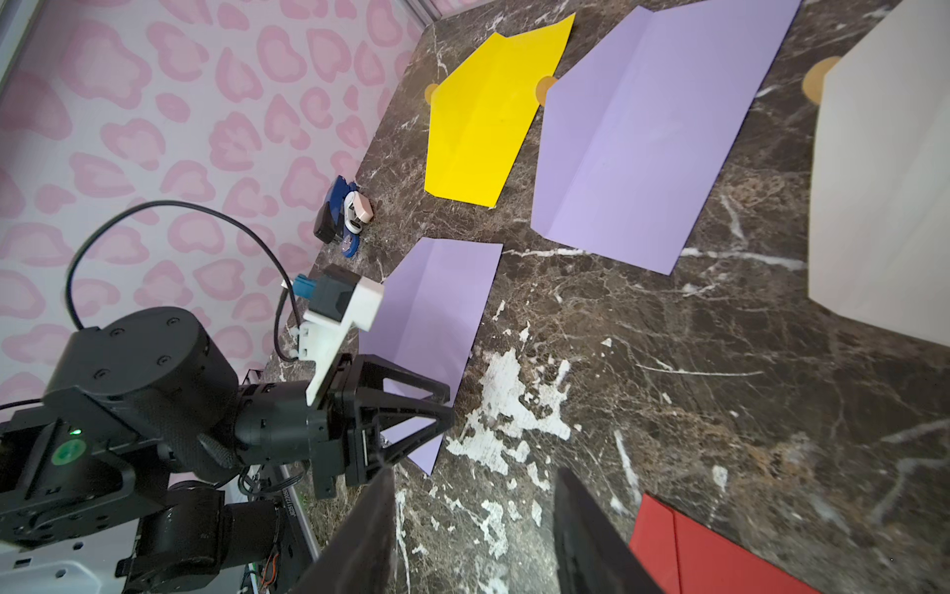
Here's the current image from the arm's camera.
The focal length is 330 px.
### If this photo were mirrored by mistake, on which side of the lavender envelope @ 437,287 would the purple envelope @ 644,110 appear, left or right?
left

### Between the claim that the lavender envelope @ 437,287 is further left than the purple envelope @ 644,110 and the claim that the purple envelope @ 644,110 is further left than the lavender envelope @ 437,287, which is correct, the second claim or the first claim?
the first claim

